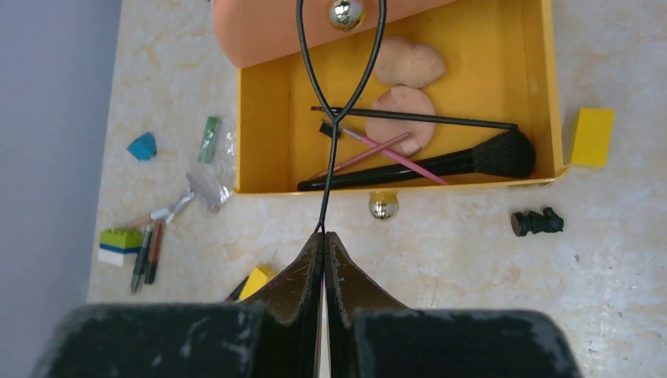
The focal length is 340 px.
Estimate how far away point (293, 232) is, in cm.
44.2
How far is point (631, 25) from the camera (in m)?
0.31
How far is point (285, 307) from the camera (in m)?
0.07
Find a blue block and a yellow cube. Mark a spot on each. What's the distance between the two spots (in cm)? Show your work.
Blue block: pixel (142, 149), depth ≈ 54.0 cm
Yellow cube: pixel (591, 139), depth ≈ 29.3 cm
Gap in the image plane ≈ 53.1 cm
Depth gap = 54.0 - 29.3 = 24.7 cm
Total distance = √(gap in the image plane² + depth gap²) = √(53.1² + 24.7²) = 58.6 cm
